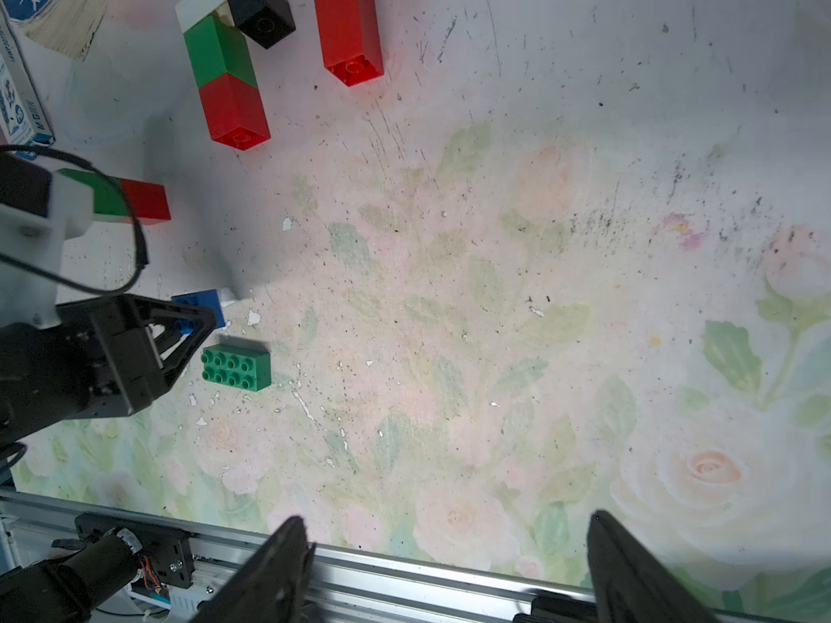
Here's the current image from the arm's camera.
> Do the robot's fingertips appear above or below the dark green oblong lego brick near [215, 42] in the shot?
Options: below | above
below
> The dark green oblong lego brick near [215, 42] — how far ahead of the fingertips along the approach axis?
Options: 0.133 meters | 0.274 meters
0.274 meters
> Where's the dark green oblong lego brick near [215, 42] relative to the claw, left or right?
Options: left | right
left
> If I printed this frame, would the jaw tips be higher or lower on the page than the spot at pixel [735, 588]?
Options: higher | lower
higher
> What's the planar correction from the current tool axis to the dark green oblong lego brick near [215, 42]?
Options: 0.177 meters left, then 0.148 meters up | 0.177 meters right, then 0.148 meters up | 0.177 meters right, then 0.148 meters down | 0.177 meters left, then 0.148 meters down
0.177 meters left, then 0.148 meters up
